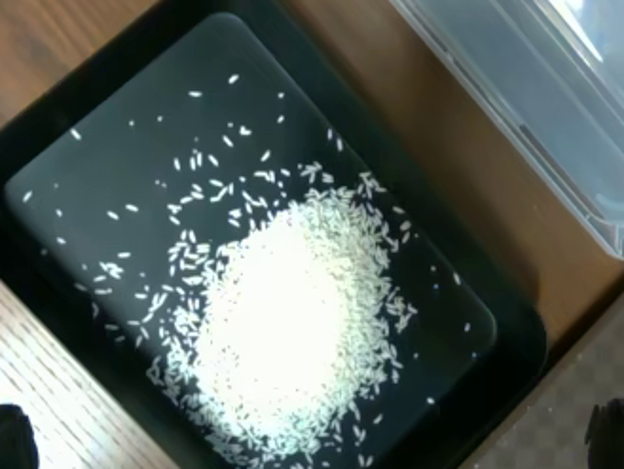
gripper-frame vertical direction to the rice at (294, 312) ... down
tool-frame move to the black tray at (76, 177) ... 0.123 meters left, 0.052 meters down and 0.231 meters forward
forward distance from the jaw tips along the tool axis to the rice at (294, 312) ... 0.213 meters
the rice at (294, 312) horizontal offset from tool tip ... 0.007 meters left
